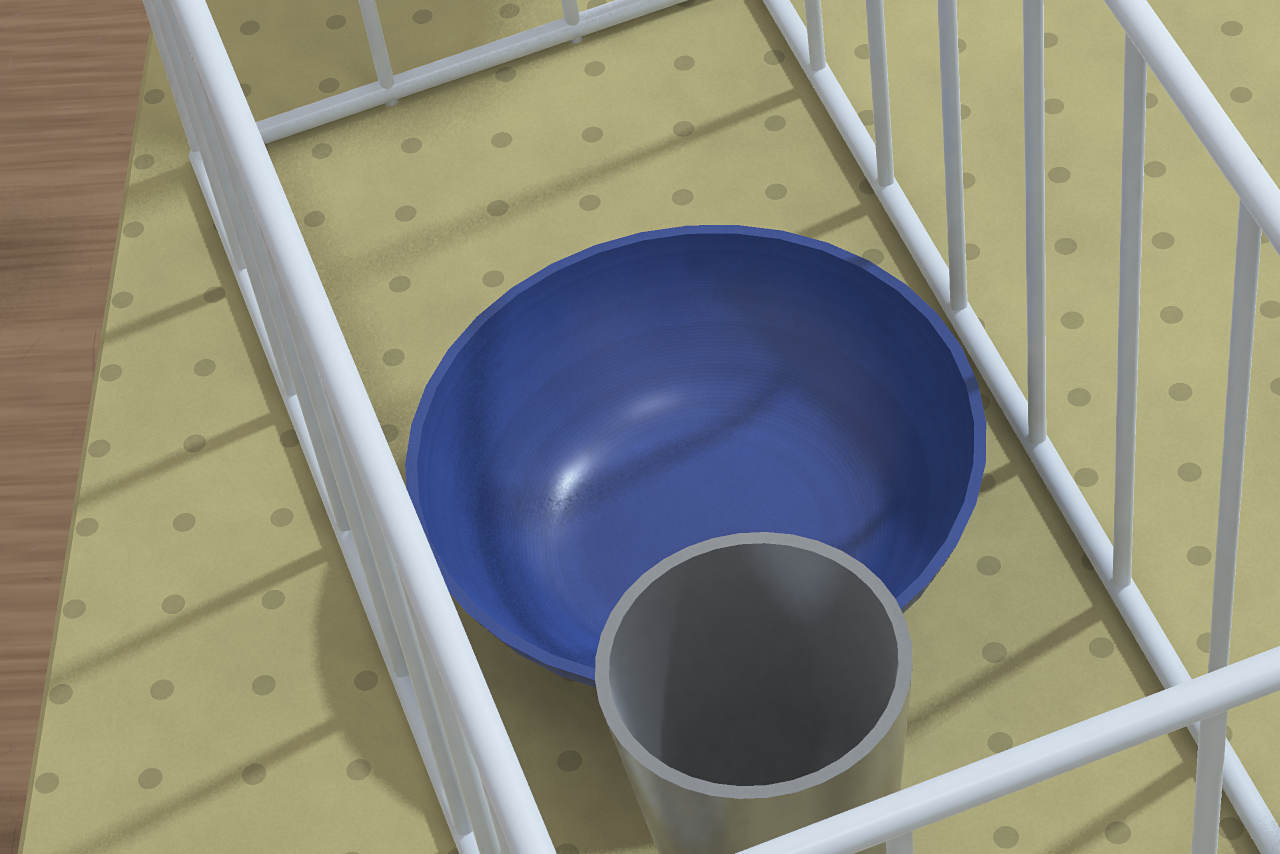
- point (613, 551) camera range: 811 millimetres
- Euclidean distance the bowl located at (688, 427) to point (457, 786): 137 millimetres
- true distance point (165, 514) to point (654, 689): 202 millimetres
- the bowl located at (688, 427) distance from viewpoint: 833 millimetres
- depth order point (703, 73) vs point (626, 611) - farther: point (703, 73)
